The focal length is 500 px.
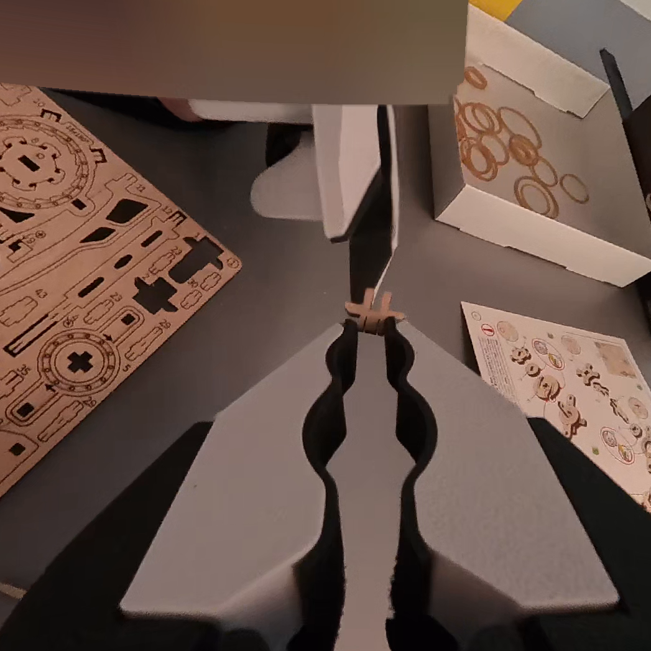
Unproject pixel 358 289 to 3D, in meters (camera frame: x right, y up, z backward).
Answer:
(0.012, 0.011, -0.172)

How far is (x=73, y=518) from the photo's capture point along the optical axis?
6.87 inches

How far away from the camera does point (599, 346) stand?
1.043 ft

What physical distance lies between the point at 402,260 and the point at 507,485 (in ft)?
0.73

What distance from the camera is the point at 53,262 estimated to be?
0.20 m

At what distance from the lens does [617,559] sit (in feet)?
0.21

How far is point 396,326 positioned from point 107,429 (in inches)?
4.82

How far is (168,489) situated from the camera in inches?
3.23

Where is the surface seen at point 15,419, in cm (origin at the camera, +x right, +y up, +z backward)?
(-10.1, -3.2, -17.5)

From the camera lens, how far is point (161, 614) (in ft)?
0.21

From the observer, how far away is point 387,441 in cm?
23.1

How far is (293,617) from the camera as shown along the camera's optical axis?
6.9cm

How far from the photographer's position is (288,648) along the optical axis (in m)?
0.18

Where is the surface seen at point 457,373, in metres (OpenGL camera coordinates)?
(0.029, -0.011, -0.106)
